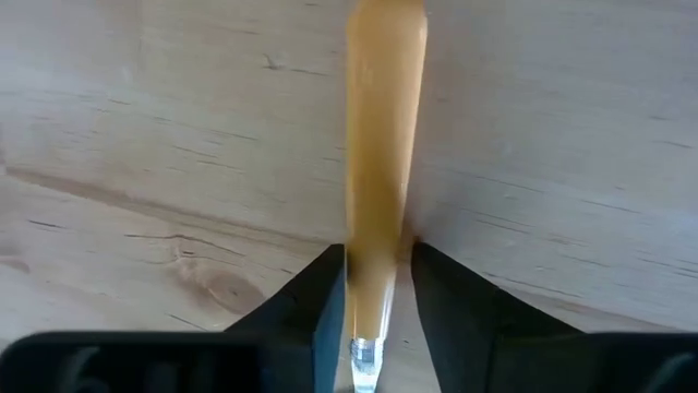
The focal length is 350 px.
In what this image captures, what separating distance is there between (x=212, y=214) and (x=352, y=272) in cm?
5.6

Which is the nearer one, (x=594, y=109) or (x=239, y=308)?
(x=594, y=109)

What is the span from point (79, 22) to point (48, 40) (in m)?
0.015

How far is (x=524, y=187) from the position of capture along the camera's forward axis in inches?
3.88

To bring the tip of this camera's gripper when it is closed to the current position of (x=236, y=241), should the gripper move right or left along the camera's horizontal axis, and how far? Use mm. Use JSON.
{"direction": "left", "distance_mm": 51}

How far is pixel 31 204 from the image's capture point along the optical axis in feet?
0.475

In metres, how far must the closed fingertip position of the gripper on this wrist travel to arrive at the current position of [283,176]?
0.042

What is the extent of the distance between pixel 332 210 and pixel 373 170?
0.083ft

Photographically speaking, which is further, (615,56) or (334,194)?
(334,194)

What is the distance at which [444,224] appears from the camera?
107 millimetres

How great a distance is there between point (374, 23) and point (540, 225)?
0.233ft

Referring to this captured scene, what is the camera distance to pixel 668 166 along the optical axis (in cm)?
8.9

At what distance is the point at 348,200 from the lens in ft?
0.336

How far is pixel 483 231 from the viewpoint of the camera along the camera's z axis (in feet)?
0.344

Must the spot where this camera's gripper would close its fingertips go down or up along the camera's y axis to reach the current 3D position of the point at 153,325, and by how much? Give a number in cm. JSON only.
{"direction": "down", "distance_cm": 3.5}

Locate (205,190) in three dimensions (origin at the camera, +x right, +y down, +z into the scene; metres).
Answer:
(-0.051, -0.003, 0.123)

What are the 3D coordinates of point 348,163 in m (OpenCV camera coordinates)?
(-0.001, -0.011, 0.108)

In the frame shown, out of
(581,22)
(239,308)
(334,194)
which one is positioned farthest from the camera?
(239,308)

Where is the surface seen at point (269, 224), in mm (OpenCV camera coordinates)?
(-28, 8, 121)

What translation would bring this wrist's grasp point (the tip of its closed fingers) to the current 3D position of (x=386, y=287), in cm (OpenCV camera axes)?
(0.1, 0.8, -0.1)

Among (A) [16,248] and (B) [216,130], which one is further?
(A) [16,248]

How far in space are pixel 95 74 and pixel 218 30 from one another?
51 millimetres

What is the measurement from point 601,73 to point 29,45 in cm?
17.9

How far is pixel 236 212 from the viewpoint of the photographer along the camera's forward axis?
0.123 meters

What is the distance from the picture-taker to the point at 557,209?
0.098 m

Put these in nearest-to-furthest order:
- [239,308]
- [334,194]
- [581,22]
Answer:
[581,22]
[334,194]
[239,308]

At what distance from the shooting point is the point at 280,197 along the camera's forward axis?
0.384 ft
